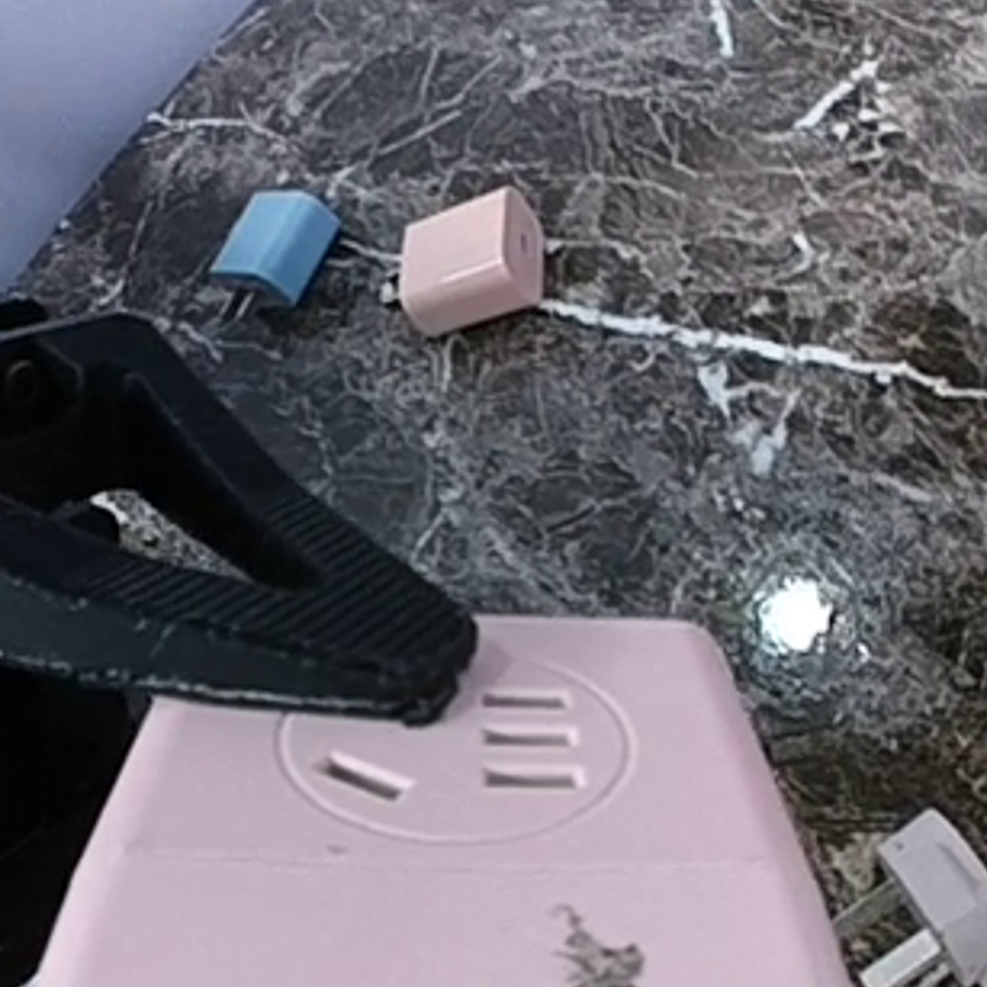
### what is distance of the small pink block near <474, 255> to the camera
About 35.2 cm from the camera.

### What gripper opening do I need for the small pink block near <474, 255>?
Close to 5.1 cm.

